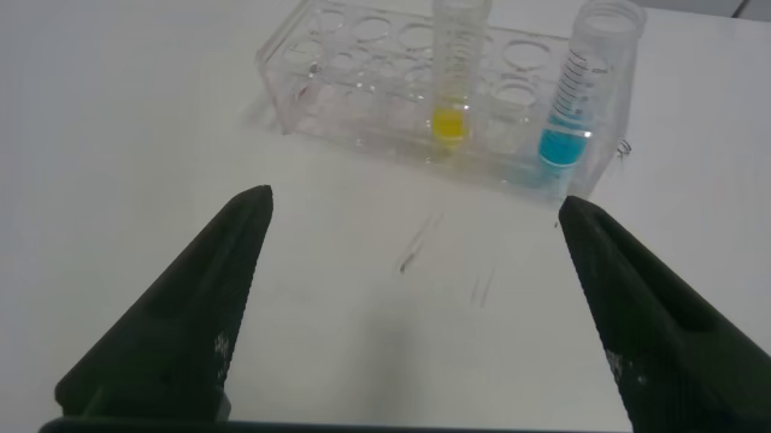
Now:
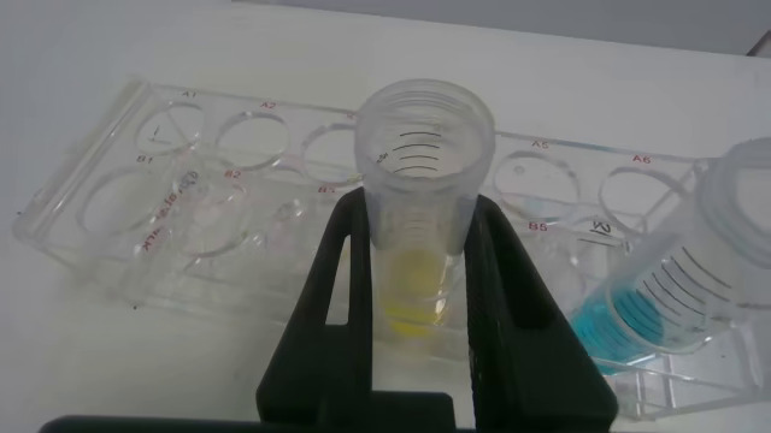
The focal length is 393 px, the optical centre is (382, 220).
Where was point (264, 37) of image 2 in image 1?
out of view
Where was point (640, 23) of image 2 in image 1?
out of view
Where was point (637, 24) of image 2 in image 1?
out of view
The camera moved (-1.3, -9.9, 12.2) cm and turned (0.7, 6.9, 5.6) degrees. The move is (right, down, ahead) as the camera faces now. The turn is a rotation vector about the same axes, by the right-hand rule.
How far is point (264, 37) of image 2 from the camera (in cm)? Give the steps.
Same point in image 1: out of view, so can't triangulate
Estimated depth: about 31.5 cm
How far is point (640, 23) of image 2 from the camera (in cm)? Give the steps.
Same point in image 1: out of view, so can't triangulate
Estimated depth: about 27.0 cm
